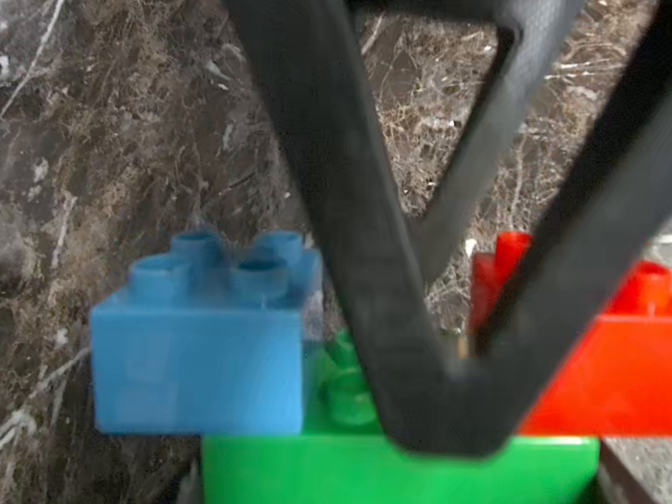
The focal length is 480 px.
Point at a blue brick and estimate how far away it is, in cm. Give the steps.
Location: (196, 337)
Endpoints: (91, 331), (304, 333)
Apparent span = sqrt((304 - 91)^2 + (333 - 331)^2) = 213 px
True span: about 3.1 cm
Distance = focal length * true span / apparent span = 480 * 3.1 / 213 = 7.0 cm
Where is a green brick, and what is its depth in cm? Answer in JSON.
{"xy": [330, 486], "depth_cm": 7.6}
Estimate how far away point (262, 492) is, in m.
0.076
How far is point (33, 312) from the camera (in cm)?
27.6
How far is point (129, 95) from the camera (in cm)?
32.4
